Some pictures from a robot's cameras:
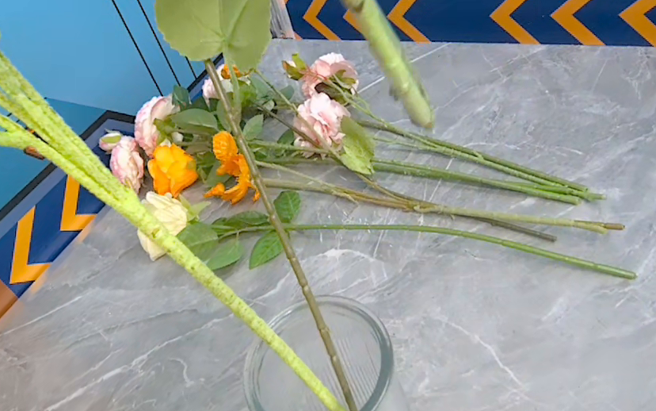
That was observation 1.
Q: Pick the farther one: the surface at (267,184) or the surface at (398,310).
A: The surface at (267,184)
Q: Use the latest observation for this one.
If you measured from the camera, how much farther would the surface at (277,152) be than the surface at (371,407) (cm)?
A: 44.7 cm
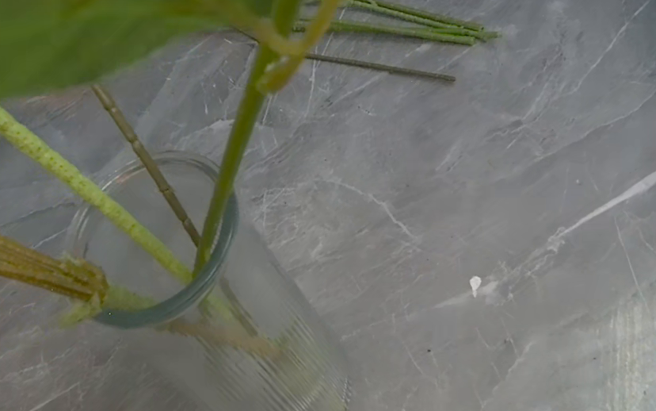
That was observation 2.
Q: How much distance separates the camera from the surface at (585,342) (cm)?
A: 33.5 cm
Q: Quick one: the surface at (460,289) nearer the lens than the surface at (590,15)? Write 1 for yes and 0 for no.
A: 1
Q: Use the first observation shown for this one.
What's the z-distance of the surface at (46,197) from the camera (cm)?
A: 67.0 cm
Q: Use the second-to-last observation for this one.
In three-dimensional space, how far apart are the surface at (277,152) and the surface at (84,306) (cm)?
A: 27.6 cm
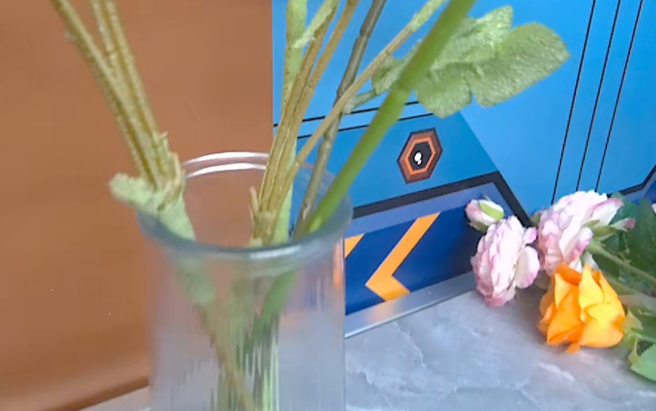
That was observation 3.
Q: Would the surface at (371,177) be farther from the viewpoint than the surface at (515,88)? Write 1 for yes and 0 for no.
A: 1
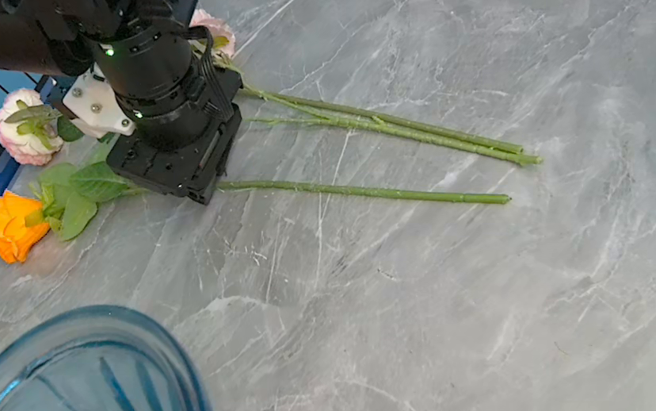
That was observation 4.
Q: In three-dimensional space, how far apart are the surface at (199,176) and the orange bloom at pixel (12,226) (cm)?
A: 23.8 cm
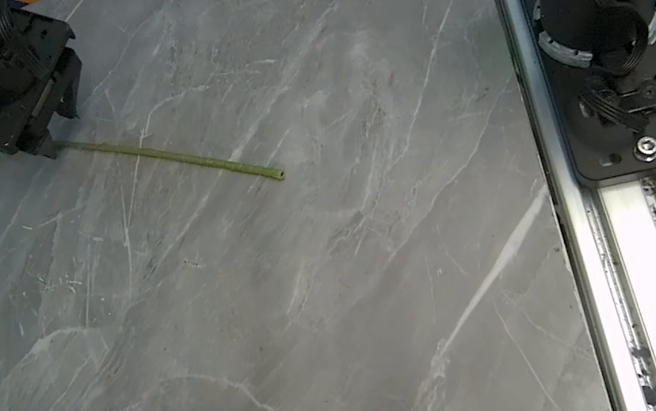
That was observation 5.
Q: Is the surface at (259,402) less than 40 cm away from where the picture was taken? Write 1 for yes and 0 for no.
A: 1
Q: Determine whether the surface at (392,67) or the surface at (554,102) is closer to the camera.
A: The surface at (554,102)
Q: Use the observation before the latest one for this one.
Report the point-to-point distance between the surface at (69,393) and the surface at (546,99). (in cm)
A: 36.1 cm
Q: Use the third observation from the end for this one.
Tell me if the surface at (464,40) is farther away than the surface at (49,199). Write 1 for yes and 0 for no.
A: 0
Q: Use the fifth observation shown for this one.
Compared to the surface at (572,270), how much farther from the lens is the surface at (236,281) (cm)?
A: 6.3 cm
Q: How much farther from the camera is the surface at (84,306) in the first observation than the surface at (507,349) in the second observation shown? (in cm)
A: 24.5 cm
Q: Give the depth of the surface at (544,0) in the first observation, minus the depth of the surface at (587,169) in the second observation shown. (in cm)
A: 33.7 cm
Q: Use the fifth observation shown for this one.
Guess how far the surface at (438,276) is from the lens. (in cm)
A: 31.6 cm
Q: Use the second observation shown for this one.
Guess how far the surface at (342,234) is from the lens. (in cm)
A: 40.5 cm
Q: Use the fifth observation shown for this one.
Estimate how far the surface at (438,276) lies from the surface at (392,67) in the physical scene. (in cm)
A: 14.9 cm
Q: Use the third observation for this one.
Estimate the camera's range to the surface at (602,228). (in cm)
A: 42.7 cm
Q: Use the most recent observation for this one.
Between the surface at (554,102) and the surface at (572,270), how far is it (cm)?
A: 9.7 cm
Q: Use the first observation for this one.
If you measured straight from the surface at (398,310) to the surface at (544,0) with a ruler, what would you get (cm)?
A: 48.6 cm
